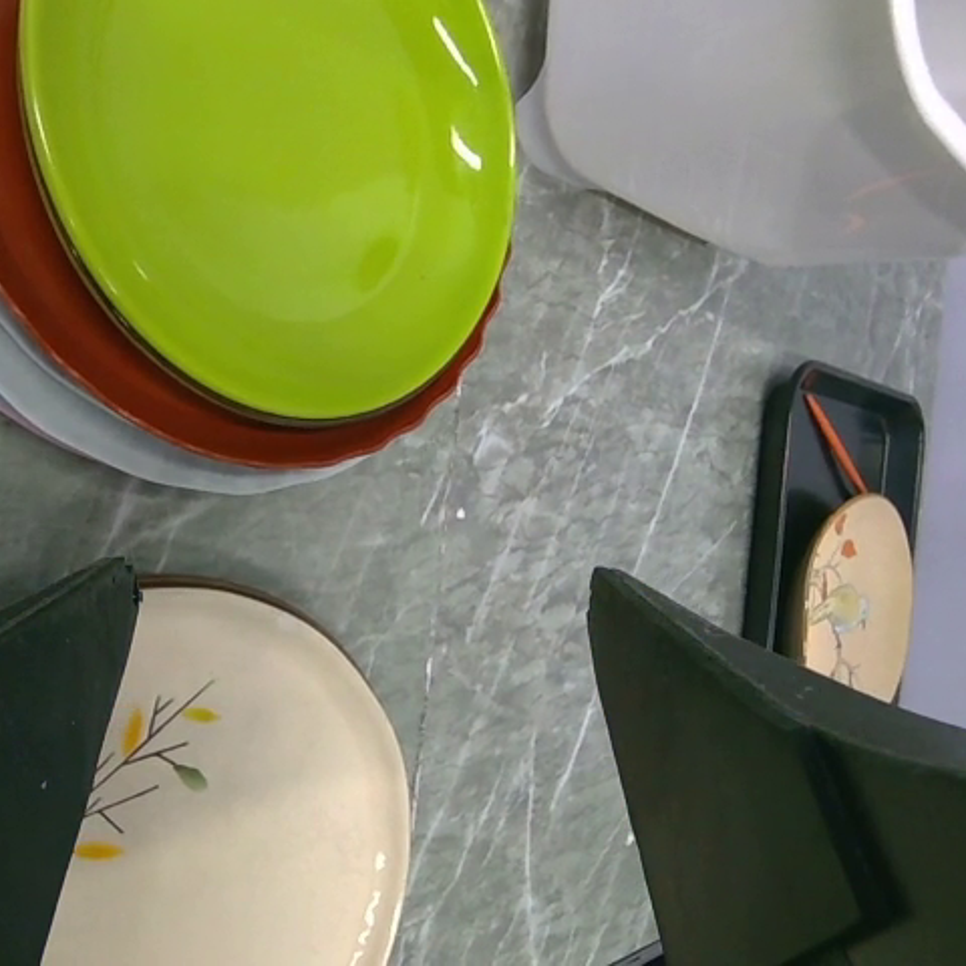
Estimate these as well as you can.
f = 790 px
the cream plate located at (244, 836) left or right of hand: left
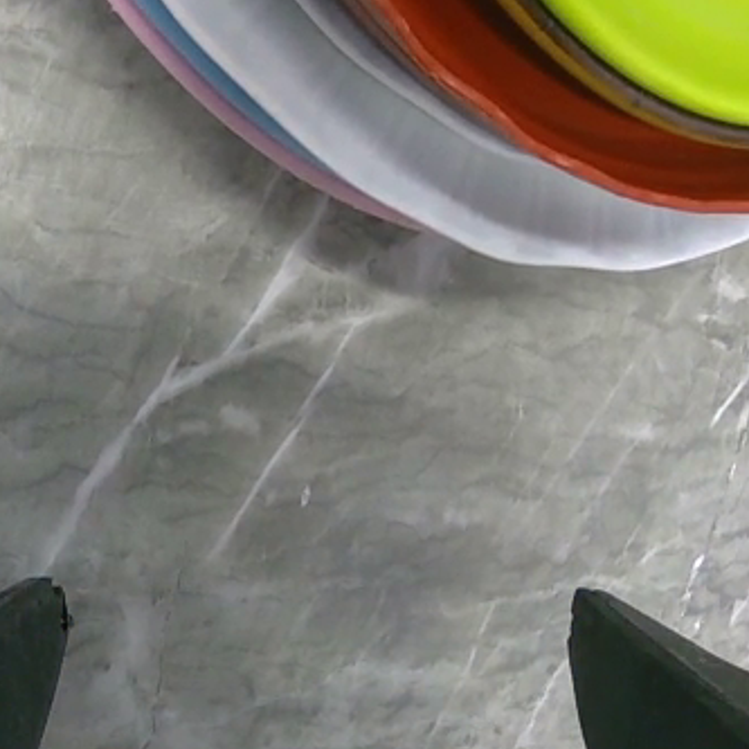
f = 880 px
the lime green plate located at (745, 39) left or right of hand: right
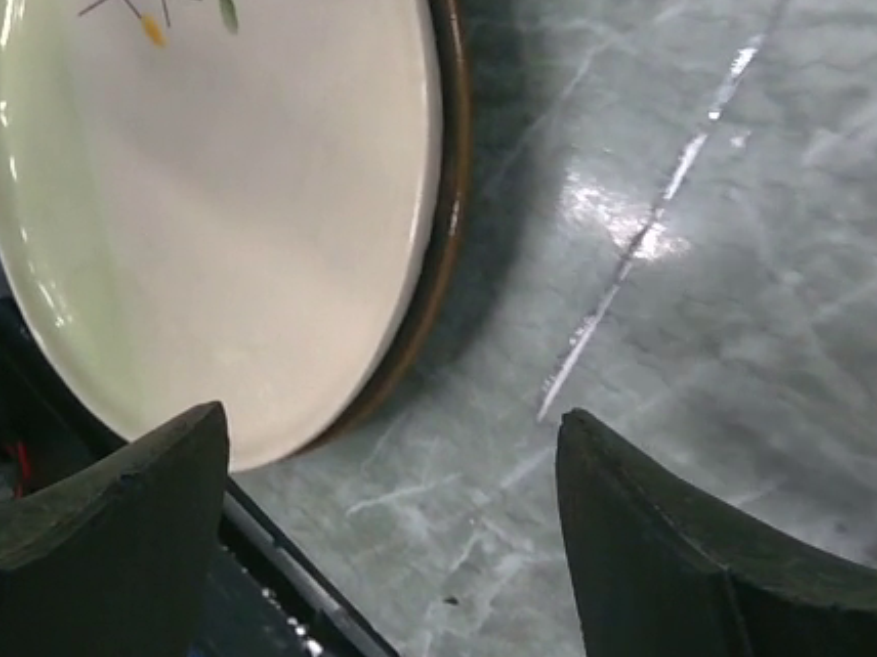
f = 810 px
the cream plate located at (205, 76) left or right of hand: left
